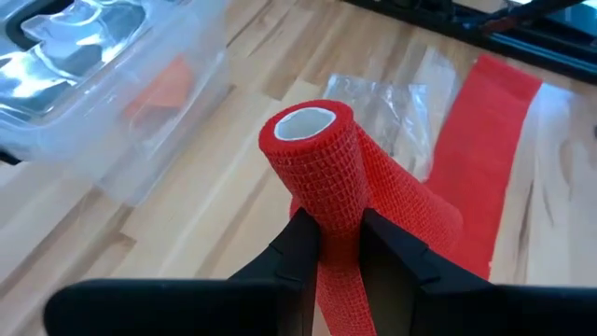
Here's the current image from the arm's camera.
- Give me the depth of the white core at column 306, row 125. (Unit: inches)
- 3.7 in
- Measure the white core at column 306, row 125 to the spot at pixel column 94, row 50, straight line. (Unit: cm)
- 24.8 cm
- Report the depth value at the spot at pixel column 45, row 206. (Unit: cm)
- 34.0 cm
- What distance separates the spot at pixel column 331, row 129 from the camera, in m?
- 0.085 m
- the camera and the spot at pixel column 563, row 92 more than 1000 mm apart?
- No
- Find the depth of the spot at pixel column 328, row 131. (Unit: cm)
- 8.4 cm
